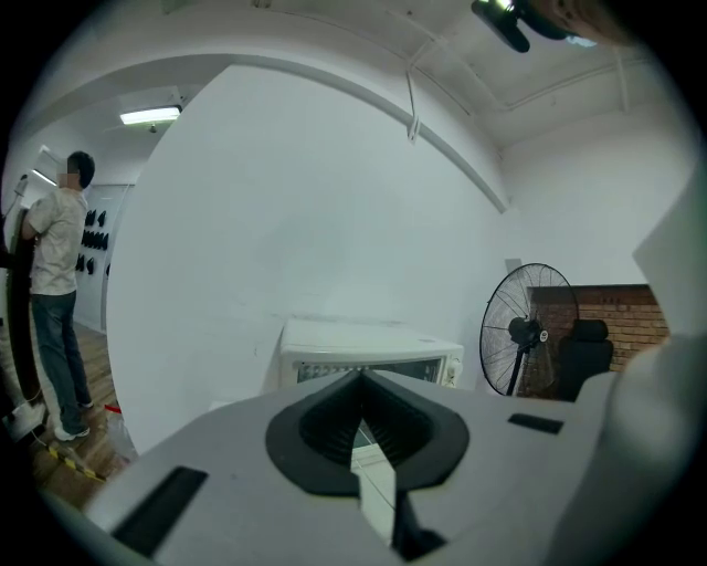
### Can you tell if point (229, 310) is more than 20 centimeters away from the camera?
yes

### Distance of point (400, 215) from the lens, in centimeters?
64.4

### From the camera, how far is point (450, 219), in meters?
0.794

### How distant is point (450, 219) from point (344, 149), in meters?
0.633

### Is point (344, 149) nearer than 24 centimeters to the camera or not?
no

